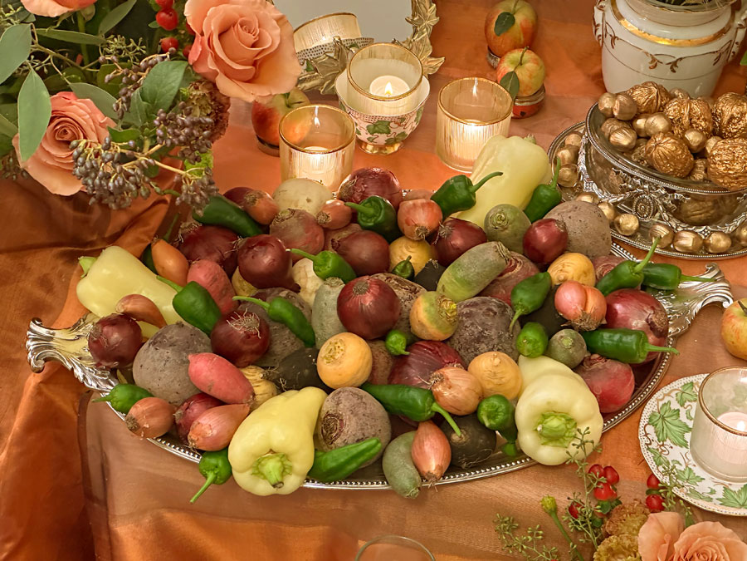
- Do you think the green chili pepper @ (409, 402) or the silver serving tray @ (374, 474) is bigger in real life?
- Comparing the green chili pepper @ (409, 402) and the silver serving tray @ (374, 474), the one that measures more along its longest axis is the silver serving tray.
